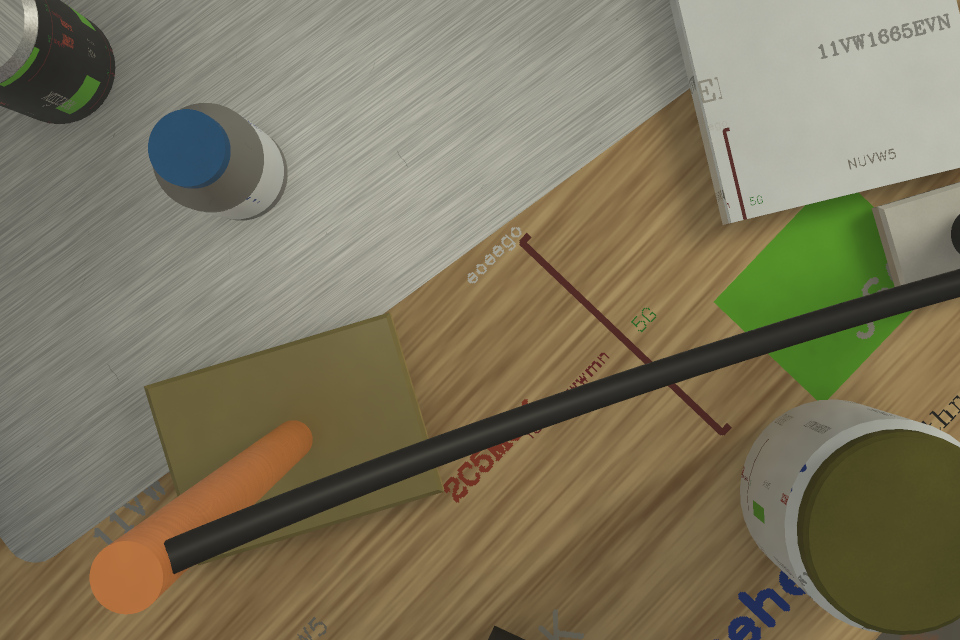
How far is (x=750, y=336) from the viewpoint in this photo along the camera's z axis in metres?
0.49

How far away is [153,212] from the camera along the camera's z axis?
28.40 inches

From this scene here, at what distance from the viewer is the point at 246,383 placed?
0.71 meters

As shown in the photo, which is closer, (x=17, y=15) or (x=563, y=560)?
(x=17, y=15)

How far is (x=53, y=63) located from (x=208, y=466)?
7.89 inches

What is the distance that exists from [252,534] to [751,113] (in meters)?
0.38

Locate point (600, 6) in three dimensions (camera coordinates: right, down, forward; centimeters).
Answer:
(5.7, -14.9, 71.9)

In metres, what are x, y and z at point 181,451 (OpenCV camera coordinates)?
(-0.140, 0.061, 0.709)

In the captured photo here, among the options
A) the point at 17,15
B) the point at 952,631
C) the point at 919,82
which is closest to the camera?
the point at 17,15

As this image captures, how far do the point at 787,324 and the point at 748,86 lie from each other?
0.24 meters

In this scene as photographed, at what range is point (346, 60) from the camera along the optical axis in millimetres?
720

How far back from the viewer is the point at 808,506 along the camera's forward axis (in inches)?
23.46

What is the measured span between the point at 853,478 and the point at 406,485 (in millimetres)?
215

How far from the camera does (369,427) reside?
2.325 ft

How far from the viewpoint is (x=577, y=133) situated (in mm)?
721

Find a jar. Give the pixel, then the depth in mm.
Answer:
[860, 513], 594 mm

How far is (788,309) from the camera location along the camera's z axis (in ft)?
2.37

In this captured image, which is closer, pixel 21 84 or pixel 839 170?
pixel 21 84
